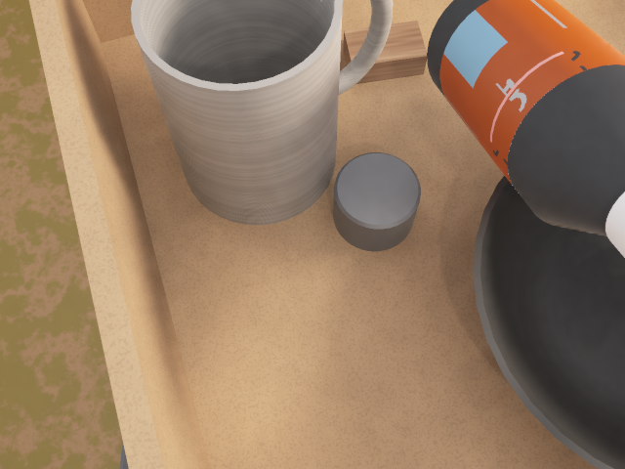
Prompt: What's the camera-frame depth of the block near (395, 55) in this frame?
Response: 14.8 inches.

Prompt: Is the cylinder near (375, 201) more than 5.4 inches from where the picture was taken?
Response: Yep.

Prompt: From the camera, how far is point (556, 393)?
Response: 12.0 inches.

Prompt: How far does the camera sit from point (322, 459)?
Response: 12.1 inches.

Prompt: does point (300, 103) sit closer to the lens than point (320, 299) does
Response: Yep.

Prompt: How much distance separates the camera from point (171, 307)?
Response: 13.3 inches.

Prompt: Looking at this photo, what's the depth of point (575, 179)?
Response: 8.5 inches.

